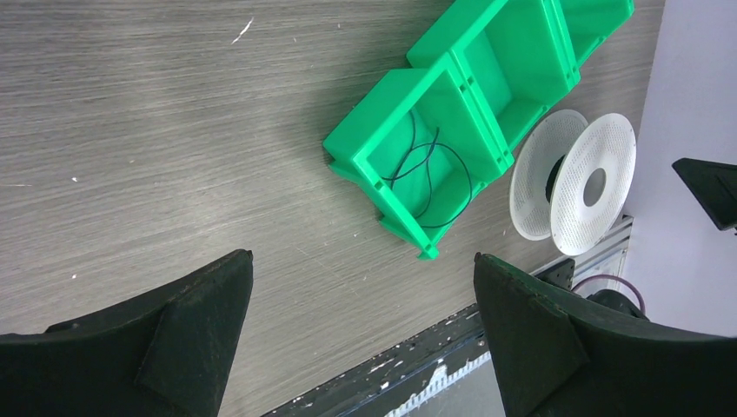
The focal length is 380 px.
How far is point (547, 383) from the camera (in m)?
0.09
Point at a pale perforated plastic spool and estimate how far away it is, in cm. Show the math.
Pixel: (605, 148)
Edge pixels: (565, 254), (619, 114)
Size in pixels = sqrt((619 - 565)^2 + (254 - 114)^2) = 150 px
Physical size: about 19.6 cm
Distance from the camera = focal length * physical size / size in pixels = 380 * 19.6 / 150 = 49.7 cm
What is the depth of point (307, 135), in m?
0.34
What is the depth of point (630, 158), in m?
0.54
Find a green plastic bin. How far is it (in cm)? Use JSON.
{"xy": [364, 158], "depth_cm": 28.2}
